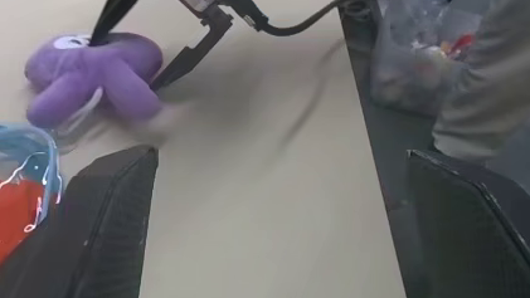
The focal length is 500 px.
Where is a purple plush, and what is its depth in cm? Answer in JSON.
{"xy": [66, 69], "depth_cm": 34.6}
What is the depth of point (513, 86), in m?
0.976
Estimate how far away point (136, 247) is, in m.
0.085
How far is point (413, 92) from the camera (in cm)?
119.9
